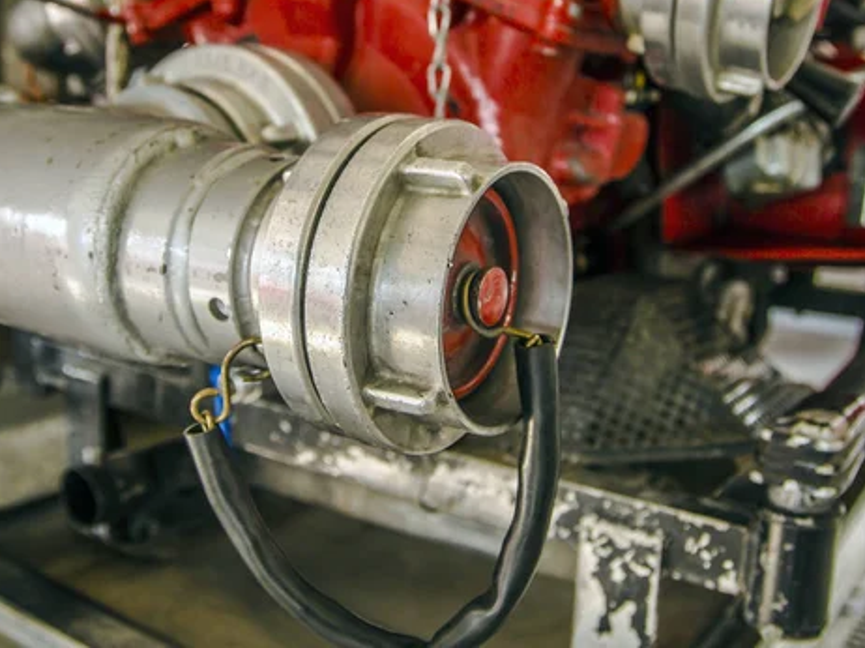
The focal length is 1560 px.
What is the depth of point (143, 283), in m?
0.78
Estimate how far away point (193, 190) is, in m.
0.77
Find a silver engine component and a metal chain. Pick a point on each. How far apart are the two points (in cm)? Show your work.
Silver engine component: at (242, 94), depth ≈ 94.7 cm
Metal chain: at (439, 27), depth ≈ 98.3 cm
Offset in the image plane ≈ 12.9 cm
Depth offset = 98.3 − 94.7 = 3.6 cm
Straight-line distance = √(offset in the image plane² + depth offset²) = √(12.9² + 3.6²) = 13.4 cm
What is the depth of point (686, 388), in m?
1.04
